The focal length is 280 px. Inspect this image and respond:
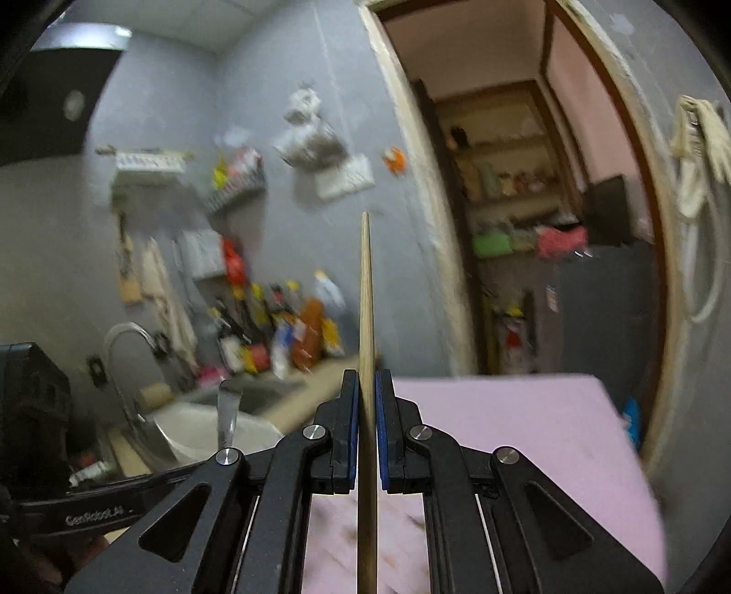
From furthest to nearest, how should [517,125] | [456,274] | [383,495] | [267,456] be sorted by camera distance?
[517,125]
[456,274]
[383,495]
[267,456]

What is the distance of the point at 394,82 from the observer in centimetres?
62.2

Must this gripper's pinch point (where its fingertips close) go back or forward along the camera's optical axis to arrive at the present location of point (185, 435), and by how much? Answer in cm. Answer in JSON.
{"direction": "forward", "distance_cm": 11.3}

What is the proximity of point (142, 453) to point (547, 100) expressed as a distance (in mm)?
2534

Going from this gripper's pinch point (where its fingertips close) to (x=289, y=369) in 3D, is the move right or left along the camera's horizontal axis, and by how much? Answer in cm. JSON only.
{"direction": "left", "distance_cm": 20.8}

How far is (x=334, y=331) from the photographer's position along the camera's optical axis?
74.4 cm

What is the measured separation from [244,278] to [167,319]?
0.329 m

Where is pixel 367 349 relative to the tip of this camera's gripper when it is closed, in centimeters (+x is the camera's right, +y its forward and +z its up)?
(0.1, 0.0, 1.6)

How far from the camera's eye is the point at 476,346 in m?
0.785

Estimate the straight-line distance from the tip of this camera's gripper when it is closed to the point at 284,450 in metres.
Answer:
0.064

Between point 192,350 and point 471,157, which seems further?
point 471,157

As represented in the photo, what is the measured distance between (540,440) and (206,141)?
1363mm

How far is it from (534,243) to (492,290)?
45.2 centimetres

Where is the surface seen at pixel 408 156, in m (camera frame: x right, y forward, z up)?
(0.122, 0.662, 0.391)

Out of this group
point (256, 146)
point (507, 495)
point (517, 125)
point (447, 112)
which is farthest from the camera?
point (447, 112)

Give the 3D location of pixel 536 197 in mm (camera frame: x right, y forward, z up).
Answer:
(1176, 1534, 730)

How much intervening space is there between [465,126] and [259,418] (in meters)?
2.122

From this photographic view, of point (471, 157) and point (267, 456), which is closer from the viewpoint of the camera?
point (267, 456)

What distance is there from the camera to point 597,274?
2.512 feet

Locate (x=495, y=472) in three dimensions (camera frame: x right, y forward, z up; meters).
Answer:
(0.037, 0.062, -0.047)

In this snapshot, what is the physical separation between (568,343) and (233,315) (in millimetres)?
1220

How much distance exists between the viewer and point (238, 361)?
816 millimetres

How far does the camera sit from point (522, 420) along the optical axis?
317 millimetres

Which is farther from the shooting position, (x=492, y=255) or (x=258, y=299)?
(x=492, y=255)

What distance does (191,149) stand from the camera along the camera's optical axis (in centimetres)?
83.1

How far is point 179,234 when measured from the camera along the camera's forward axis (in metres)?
0.803

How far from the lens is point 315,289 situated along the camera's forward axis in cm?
87.3
